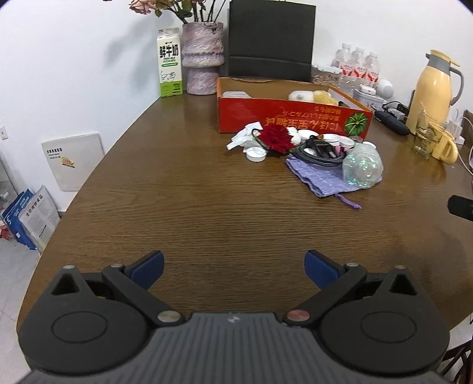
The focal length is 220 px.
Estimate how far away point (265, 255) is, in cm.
20.7
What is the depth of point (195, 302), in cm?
16.8
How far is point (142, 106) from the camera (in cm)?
76.0
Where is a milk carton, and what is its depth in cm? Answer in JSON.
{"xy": [168, 37], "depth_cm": 52.0}
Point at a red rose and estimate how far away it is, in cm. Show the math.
Location: (275, 135)
Endpoints: (264, 126), (290, 148)
Size in the image = √((290 − 264)² + (148 − 126)²) = 34 px
Real size ≈ 5.4 cm
Distance from the camera = focal length × real size / size in the image = 220 × 5.4 / 34 = 34.9 cm
